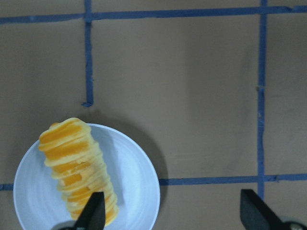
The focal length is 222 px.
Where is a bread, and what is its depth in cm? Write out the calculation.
Pixel: (79, 170)
Endpoints: (57, 185), (104, 163)
Apparent size = sqrt((104 - 57)**2 + (185 - 163)**2) = 52 px
Real size ~ 6.3 cm
Distance from the camera = focal length * real size / apparent size = 222 * 6.3 / 52 = 26.9 cm
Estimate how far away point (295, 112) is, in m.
0.313
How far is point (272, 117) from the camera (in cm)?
31.4
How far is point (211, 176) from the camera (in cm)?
32.1
